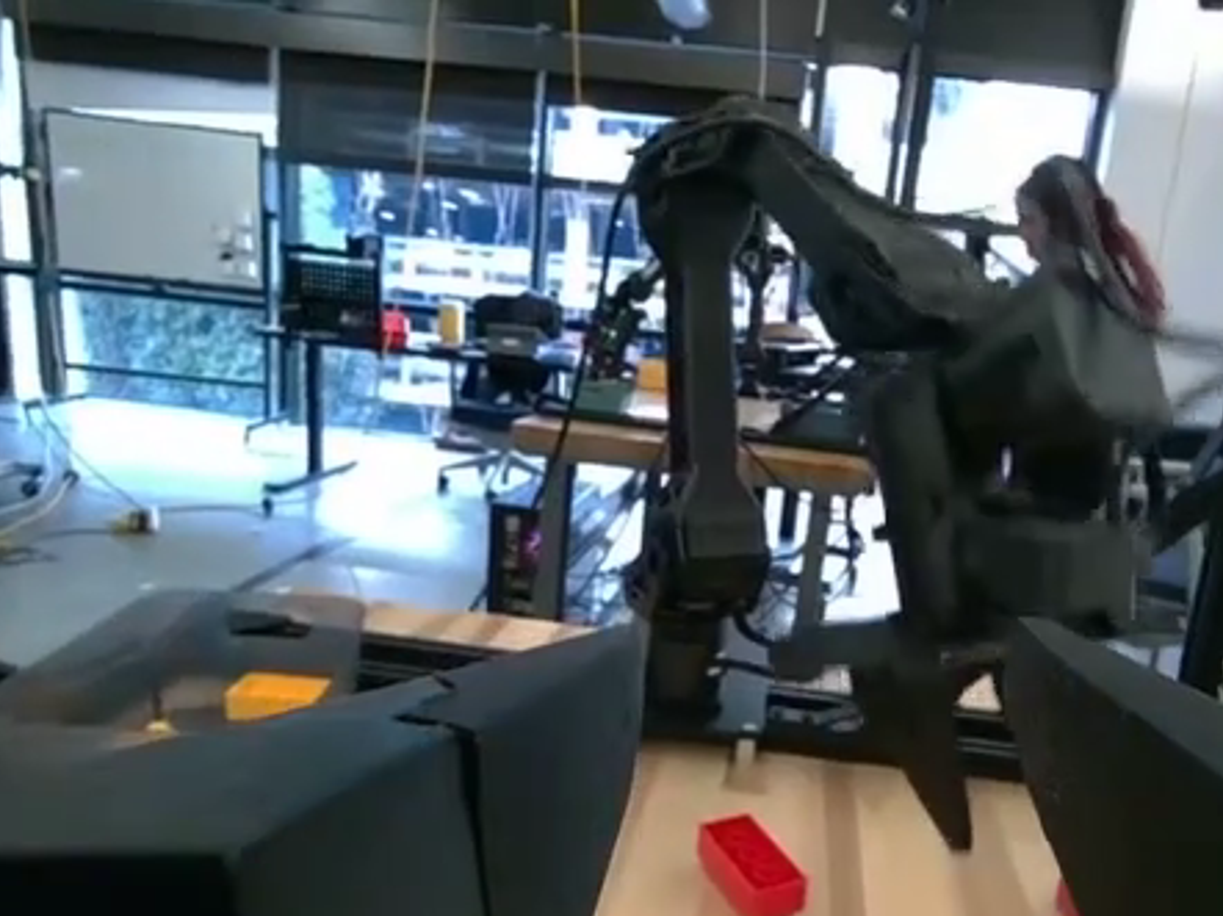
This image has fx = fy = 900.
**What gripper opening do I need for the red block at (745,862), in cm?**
3.9 cm

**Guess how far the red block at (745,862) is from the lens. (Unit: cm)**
47.6 cm

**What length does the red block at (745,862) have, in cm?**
6.9 cm

